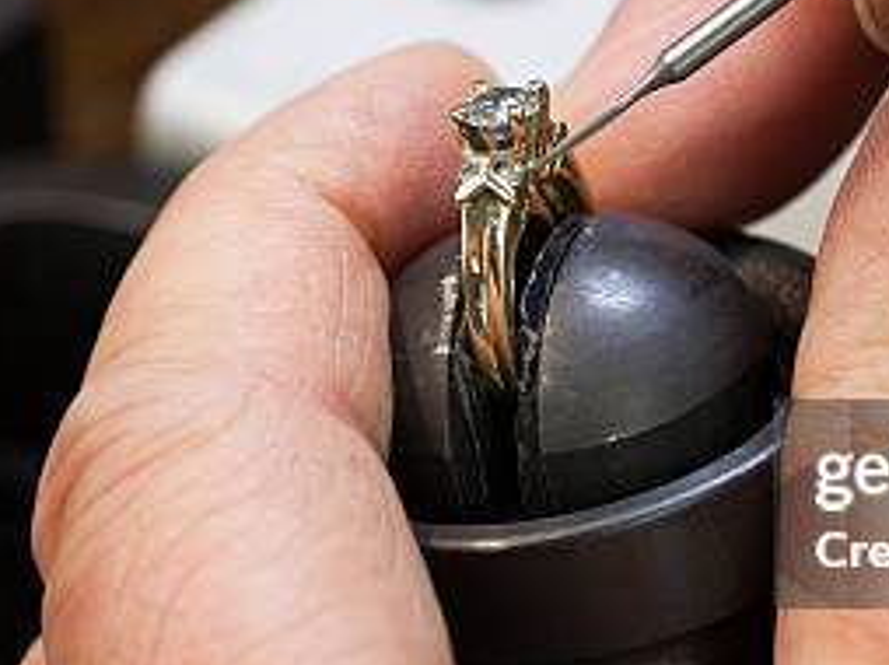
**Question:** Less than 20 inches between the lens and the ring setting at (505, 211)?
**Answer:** yes

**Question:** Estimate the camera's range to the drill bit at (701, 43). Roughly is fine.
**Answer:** 10 inches

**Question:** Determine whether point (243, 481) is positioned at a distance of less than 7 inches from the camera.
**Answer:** no

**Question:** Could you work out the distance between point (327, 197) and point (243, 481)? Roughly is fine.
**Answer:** 1 inch

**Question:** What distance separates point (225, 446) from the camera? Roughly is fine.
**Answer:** 9 inches

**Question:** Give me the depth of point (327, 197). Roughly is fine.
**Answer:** 10 inches

